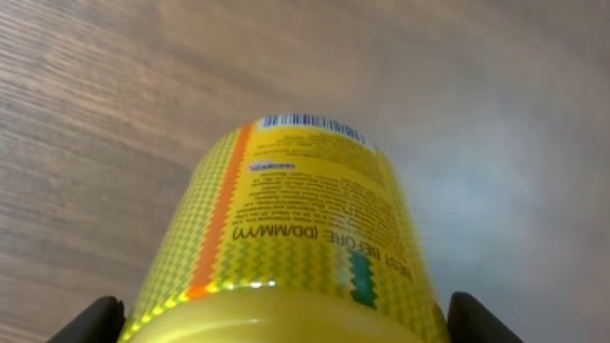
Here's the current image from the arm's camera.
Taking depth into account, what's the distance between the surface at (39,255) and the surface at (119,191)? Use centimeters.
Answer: 5.5
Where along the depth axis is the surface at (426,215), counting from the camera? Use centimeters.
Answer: 34.7
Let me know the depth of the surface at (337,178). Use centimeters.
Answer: 9.8
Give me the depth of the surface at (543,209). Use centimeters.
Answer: 37.0
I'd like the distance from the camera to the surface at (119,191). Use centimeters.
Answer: 29.1
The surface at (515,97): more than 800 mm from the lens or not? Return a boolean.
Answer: False
